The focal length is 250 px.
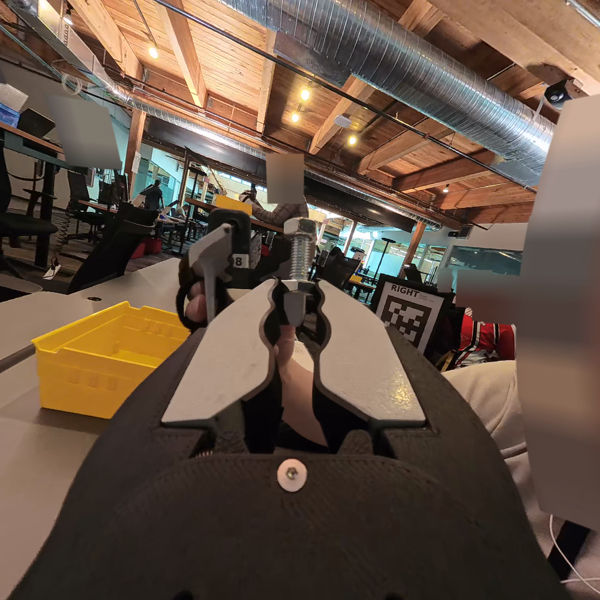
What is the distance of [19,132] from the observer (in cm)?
159.4

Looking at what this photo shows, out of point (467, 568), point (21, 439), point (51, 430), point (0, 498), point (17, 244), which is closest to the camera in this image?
point (467, 568)

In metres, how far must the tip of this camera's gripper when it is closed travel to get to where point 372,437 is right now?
0.094

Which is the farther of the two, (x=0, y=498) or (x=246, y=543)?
(x=0, y=498)

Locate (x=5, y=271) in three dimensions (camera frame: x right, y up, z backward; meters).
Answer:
(-2.484, 0.244, -2.123)

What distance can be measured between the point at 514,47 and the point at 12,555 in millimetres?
3267

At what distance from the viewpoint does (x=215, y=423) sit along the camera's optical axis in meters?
0.064

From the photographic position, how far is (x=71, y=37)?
3458 mm

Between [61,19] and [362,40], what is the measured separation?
13.626 feet

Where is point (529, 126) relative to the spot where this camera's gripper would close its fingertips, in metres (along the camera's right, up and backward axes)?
(2.153, 1.622, -2.220)

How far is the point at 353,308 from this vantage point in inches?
4.09

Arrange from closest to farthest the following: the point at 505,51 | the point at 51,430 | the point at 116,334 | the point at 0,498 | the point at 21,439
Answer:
the point at 0,498, the point at 21,439, the point at 51,430, the point at 116,334, the point at 505,51

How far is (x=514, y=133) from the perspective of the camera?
94.54 inches

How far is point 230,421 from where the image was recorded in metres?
0.065

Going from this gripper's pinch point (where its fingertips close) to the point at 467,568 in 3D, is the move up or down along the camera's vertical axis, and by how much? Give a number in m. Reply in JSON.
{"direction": "down", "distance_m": 0.051}

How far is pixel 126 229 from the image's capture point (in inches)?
39.60

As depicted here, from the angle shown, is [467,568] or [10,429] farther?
[10,429]

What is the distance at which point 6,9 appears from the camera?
3.609 meters

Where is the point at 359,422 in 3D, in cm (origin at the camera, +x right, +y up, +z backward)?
(1.5, -3.1, -6.4)

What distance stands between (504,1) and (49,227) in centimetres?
381.0

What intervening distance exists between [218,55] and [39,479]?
18.137ft

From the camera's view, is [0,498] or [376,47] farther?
[376,47]

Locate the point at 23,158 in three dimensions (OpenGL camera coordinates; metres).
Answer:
(-3.920, 2.001, -3.570)

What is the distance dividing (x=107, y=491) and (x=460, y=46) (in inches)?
159.06

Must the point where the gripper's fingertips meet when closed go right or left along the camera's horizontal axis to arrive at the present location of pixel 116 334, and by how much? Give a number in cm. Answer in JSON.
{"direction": "left", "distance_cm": 35.7}

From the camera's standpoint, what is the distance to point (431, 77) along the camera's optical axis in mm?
2104

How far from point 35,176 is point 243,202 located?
266.6cm
